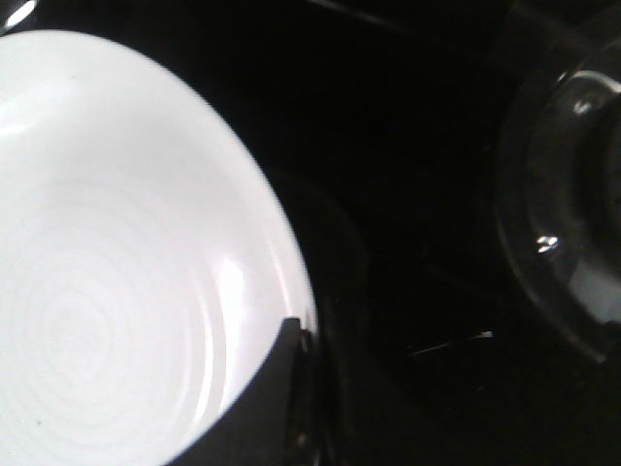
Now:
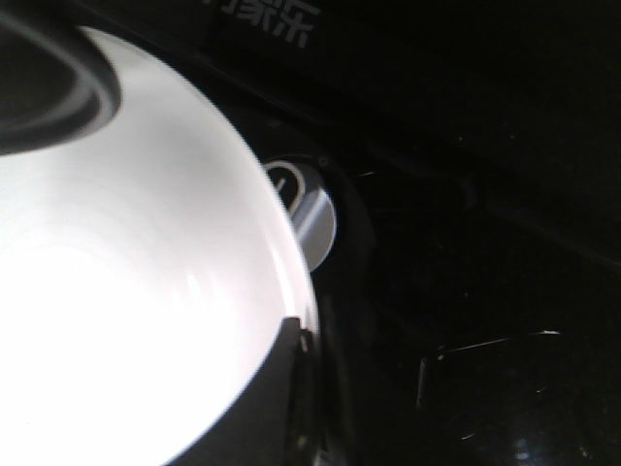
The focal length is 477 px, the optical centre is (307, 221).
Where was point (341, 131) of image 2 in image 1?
hidden
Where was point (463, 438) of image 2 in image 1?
out of view
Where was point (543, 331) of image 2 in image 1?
hidden
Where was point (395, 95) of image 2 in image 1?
hidden
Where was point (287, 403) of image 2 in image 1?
on the gripper
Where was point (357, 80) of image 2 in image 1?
hidden
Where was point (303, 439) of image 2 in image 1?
on the gripper
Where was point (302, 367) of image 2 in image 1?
on the gripper
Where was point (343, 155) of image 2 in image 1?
hidden
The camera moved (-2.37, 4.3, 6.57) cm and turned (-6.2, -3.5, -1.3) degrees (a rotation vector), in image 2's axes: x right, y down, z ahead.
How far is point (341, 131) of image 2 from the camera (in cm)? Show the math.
Match in image 1: hidden, so can't triangulate
Estimated depth: about 17.3 cm
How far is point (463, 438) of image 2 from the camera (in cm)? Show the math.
Match in image 1: out of view, so can't triangulate
Estimated depth: about 17.0 cm
